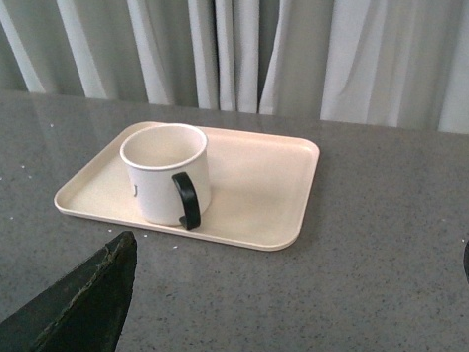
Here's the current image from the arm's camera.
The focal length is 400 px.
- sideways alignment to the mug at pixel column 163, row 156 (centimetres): left: 14
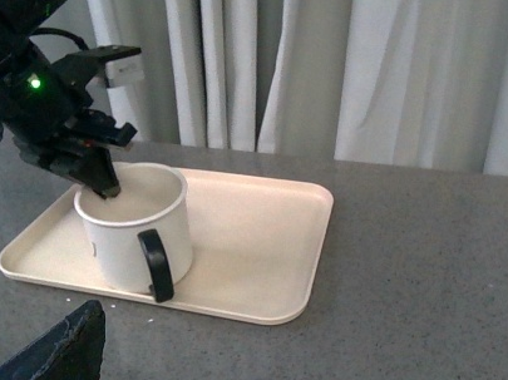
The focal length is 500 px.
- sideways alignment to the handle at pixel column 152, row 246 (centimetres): left: 10
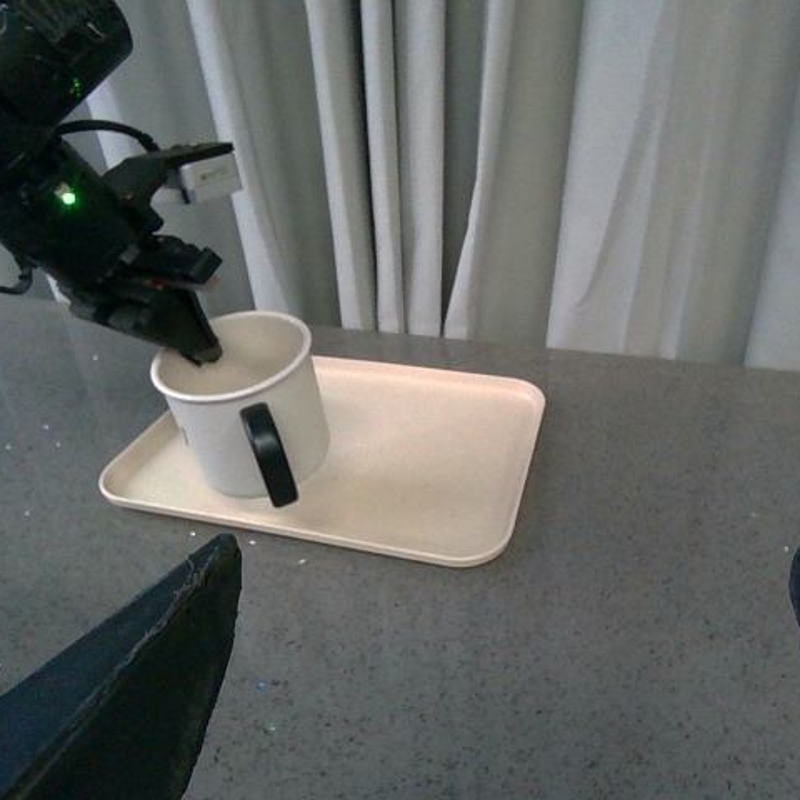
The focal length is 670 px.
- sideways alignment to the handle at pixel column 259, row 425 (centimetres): left: 13
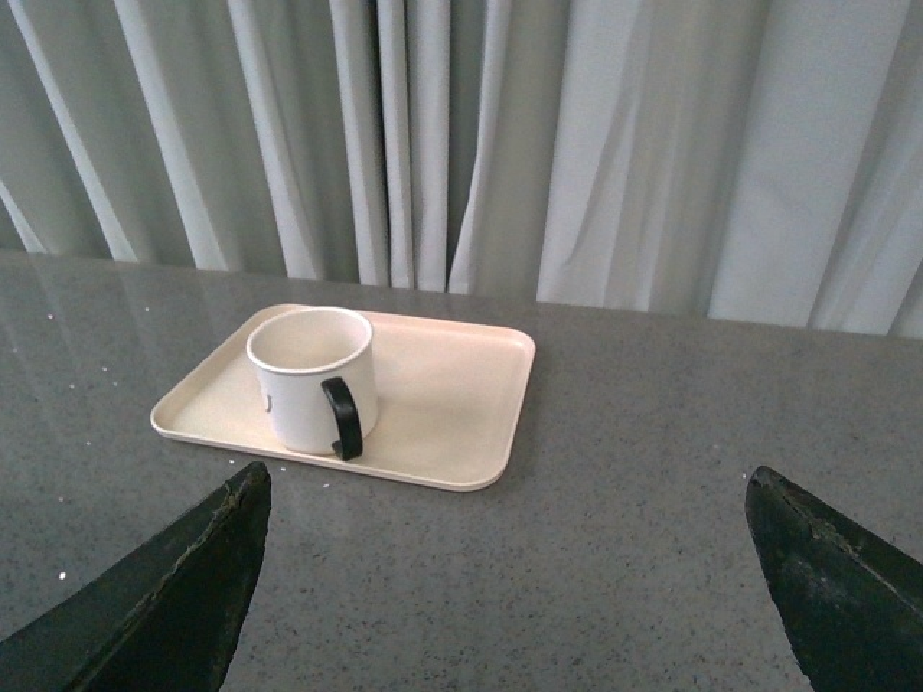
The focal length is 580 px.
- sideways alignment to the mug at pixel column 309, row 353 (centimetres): left: 14
